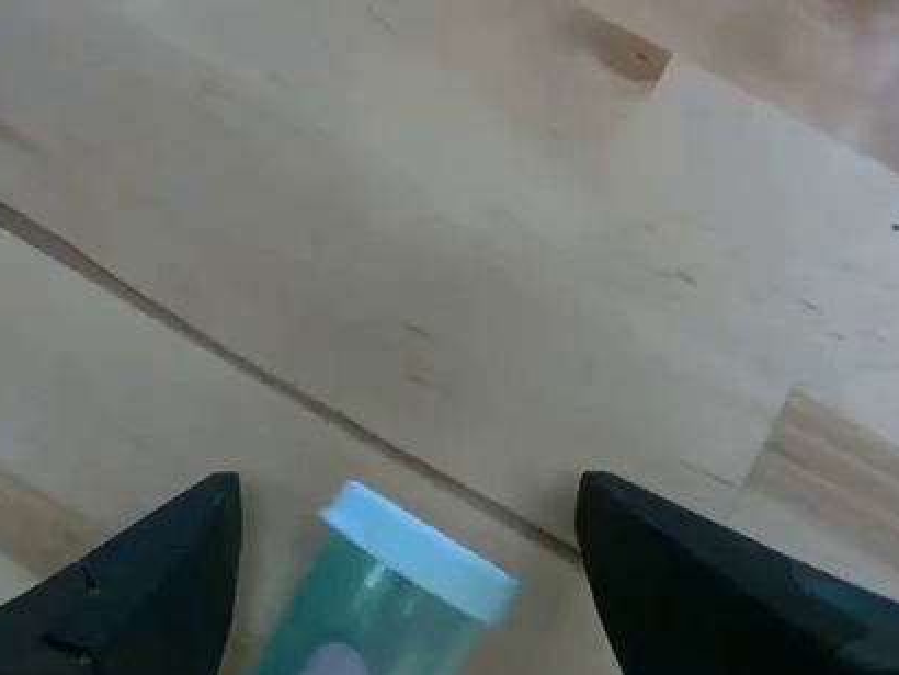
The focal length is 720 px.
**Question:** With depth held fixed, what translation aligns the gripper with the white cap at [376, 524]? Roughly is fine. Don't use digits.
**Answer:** left: eight millimetres, then down: five millimetres

